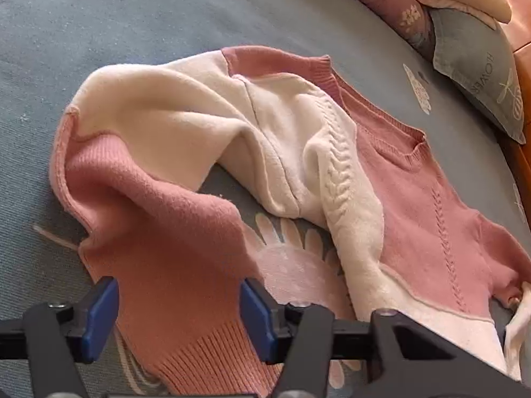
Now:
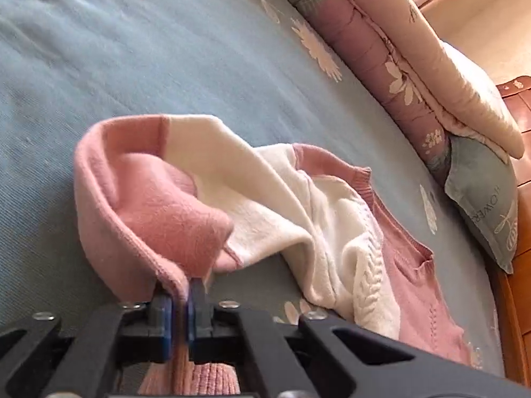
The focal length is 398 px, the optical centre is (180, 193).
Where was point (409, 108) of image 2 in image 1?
out of view
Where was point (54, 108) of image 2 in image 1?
out of view
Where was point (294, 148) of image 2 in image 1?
[223, 53]
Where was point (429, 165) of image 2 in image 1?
[412, 43]
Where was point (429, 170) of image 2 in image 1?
[413, 48]
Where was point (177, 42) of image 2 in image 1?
out of view
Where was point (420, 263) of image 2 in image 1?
[412, 147]
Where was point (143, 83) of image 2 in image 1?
[33, 34]
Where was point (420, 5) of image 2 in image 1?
out of view
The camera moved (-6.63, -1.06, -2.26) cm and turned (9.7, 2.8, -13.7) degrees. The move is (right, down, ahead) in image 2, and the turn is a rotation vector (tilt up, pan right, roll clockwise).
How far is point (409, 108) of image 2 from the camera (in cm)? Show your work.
Match in image 1: out of view, so can't triangulate
Estimated depth: about 82.5 cm
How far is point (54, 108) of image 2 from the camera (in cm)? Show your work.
Match in image 1: out of view, so can't triangulate
Estimated depth: about 23.0 cm
